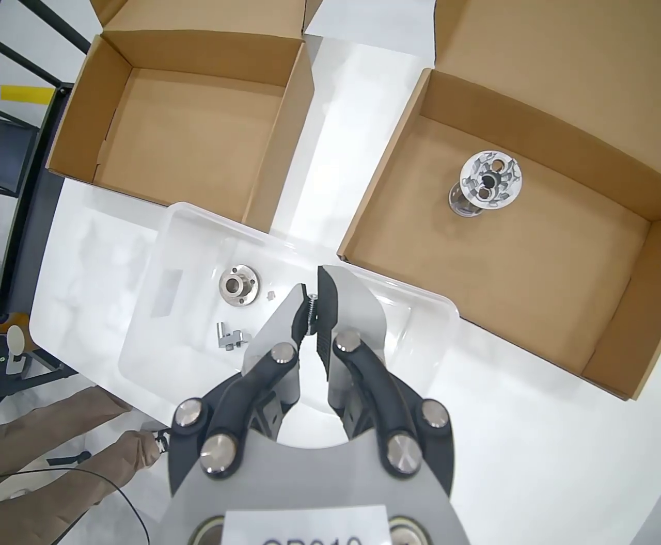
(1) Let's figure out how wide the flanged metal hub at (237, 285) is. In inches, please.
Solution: about 2 inches
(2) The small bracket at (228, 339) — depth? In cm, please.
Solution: about 33 centimeters
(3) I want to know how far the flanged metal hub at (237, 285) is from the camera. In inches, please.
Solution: about 13 inches
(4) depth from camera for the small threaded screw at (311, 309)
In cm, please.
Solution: about 12 centimeters
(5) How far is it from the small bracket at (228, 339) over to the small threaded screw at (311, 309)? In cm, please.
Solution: about 25 centimeters
